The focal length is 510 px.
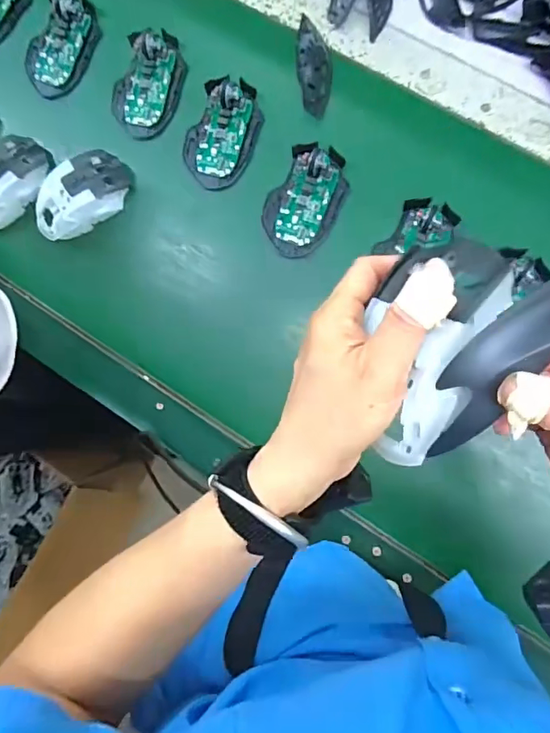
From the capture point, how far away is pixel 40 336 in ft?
1.90

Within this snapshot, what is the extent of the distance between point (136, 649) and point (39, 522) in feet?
3.01

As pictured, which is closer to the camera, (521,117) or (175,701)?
(175,701)

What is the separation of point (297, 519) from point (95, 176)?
454mm

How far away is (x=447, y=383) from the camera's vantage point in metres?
0.23

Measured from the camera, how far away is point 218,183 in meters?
0.55

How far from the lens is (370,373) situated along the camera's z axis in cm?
23.2

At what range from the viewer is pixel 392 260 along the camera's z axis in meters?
0.28

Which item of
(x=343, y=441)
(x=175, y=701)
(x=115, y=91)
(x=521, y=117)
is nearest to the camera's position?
(x=343, y=441)

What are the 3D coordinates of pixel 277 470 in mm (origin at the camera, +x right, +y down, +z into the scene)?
(1, 51, 251)

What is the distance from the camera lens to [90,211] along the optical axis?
0.56m

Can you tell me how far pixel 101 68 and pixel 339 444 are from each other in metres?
0.56

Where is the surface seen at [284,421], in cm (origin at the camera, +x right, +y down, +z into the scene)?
(0.5, 2.8, 25.5)

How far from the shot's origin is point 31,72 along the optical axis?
23.09 inches

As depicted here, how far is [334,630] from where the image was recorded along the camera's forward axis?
0.35 meters

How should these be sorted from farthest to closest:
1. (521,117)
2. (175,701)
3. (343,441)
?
(521,117) > (175,701) > (343,441)

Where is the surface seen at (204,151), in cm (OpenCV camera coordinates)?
(-7.6, -23.3, 55.1)

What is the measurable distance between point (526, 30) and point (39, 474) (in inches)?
42.87

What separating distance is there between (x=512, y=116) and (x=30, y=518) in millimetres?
1092

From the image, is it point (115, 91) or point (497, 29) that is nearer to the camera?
point (497, 29)

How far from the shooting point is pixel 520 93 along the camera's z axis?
1.694 feet

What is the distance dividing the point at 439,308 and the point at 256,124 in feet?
1.36

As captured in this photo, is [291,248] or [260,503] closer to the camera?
[260,503]
